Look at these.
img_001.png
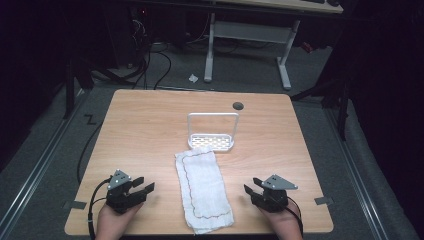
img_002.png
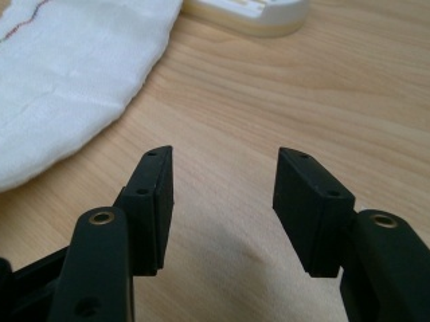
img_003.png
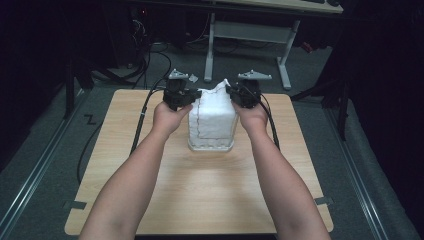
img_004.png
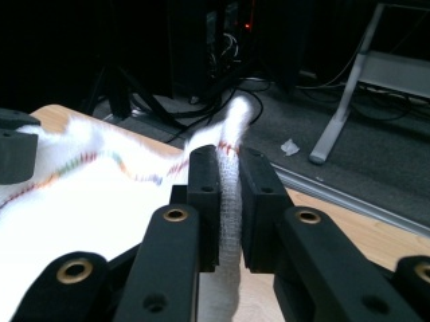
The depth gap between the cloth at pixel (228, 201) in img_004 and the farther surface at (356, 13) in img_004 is 1470 mm.
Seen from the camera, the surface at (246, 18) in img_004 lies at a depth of 1776 mm.
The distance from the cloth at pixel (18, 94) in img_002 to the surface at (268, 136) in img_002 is 147 mm.
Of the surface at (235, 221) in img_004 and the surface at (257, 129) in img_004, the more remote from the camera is the surface at (257, 129) in img_004.
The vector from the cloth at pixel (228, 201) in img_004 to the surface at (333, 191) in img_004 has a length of 1215 mm.
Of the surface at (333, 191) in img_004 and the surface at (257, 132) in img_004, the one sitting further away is the surface at (257, 132) in img_004.
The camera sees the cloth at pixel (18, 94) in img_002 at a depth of 165 mm.
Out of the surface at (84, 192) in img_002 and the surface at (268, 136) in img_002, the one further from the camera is the surface at (268, 136) in img_002.
